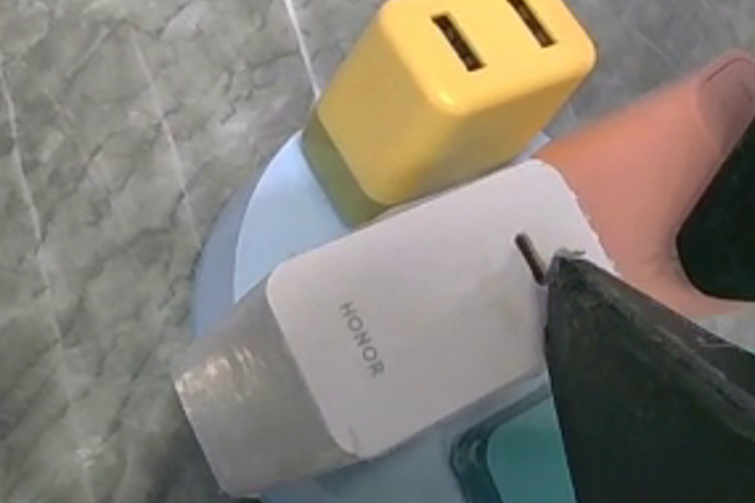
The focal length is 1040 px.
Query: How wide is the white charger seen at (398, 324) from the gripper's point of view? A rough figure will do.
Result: 1 in.
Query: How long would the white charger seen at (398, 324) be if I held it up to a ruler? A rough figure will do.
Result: 3 in.
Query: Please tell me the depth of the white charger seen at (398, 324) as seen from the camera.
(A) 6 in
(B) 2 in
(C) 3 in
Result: A
